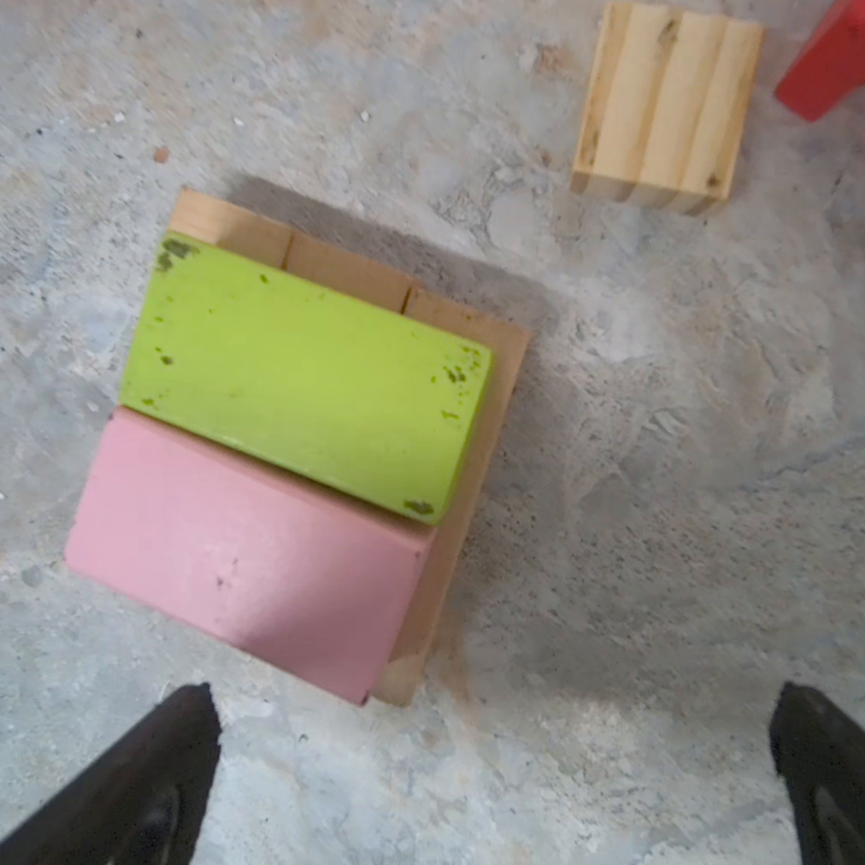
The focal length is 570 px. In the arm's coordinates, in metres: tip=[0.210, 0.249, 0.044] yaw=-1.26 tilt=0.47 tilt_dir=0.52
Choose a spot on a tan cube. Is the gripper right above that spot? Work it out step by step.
Tan cube: pixel (668, 105)
Where the gripper would land: (501, 635)
Gap right in the image ≈ 0.033 m
Gap up in the image ≈ 0.099 m
Image right, in the arm's axes = (cos(yaw), sin(yaw)) = (cos(-1.26), sin(-1.26)) = (0.306, -0.952)
Image up, in the arm's axes = (-sin(yaw), cos(yaw)) = (0.952, 0.306)
Move = gap right × image right + gap up × image up = 0.033 × (0.306, -0.952) + 0.099 × (0.952, 0.306) = (0.104, -0.001) m
New position = tip + move = (0.210, 0.249) + (0.104, -0.001) = (0.314, 0.248) m
Distance to move = √(0.104² + (-0.001)²) = 0.104 m
Lined up (within 0.02 m)? 0.104 ≥ 0.02, so no
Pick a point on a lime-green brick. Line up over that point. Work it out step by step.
Lime-green brick: pixel (303, 380)
Where the gripper would land: (501, 635)
Gap right in the image ≈ -0.031 m
Gap up in the image ≈ 0.052 m
Image right, in the arm's axes = (cos(yaw), sin(yaw)) = (cos(-1.26), sin(-1.26)) = (0.306, -0.952)
Image up, in the arm's axes = (-sin(yaw), cos(yaw)) = (0.952, 0.306)
Move = gap right × image right + gap up × image up = -0.031 × (0.306, -0.952) + 0.052 × (0.952, 0.306) = (0.040, 0.045) m
New position = tip + move = (0.210, 0.249) + (0.040, 0.045) = (0.250, 0.294) m
Distance to move = √(0.040² + 0.045²) = 0.060 m
Lined up to begin with (within 0.02 m)? 0.060 ≥ 0.02, so no
